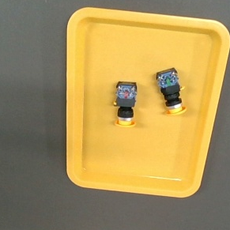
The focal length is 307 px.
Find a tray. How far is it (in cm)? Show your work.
Location: (140, 164)
Edge pixels: (132, 192), (151, 13)
Size in pixels = √((151 − 132)² + (192 − 13)²) = 180 px
True size ≈ 33.3 cm
Depth = focal length × true size / size in pixels = 307 × 33.3 / 180 = 56.8 cm
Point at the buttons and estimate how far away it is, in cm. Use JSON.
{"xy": [126, 103], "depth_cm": 53.8}
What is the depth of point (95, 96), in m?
0.568
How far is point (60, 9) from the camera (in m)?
0.512
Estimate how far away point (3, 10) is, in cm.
51.7
